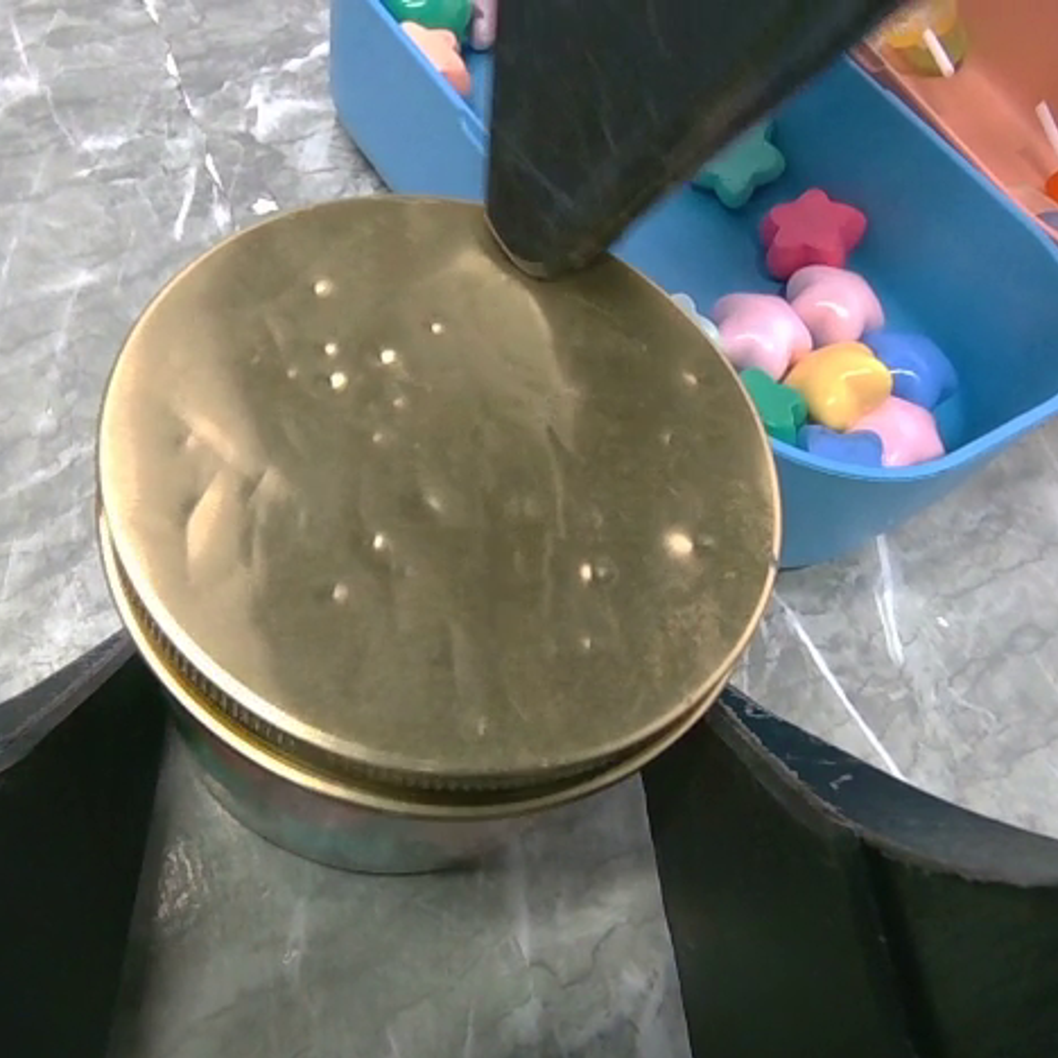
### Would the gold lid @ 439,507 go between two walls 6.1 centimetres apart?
no

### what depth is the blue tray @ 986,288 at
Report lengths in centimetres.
about 19.4 centimetres

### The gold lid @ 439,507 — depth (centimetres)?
about 10.0 centimetres

